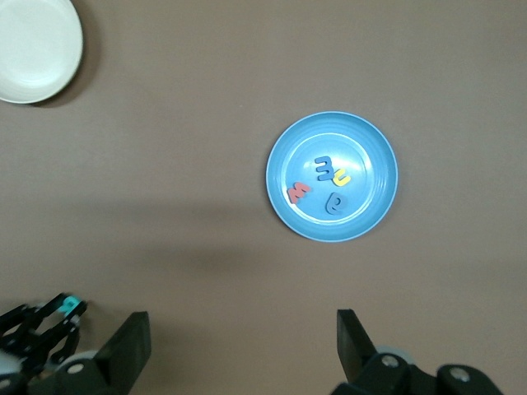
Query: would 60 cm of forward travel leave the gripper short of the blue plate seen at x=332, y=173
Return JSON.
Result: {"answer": false}
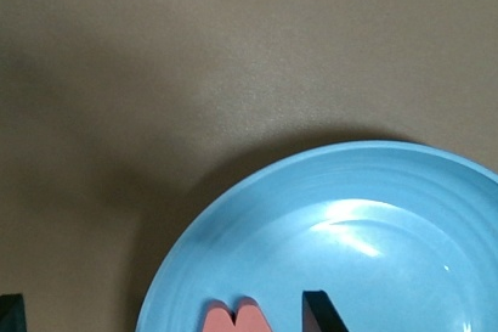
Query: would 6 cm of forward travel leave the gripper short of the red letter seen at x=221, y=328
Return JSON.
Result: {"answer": false}
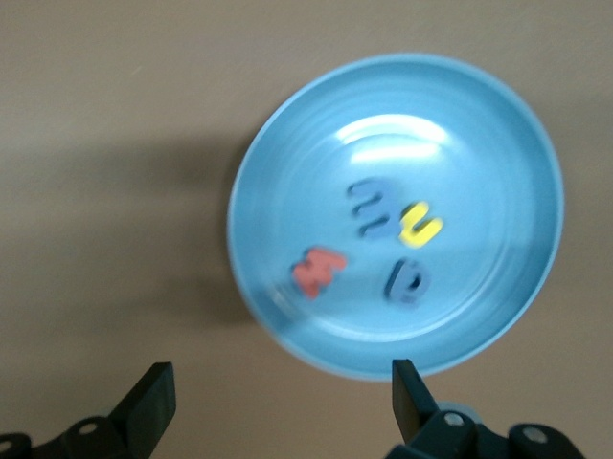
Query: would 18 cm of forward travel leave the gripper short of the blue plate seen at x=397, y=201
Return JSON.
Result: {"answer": false}
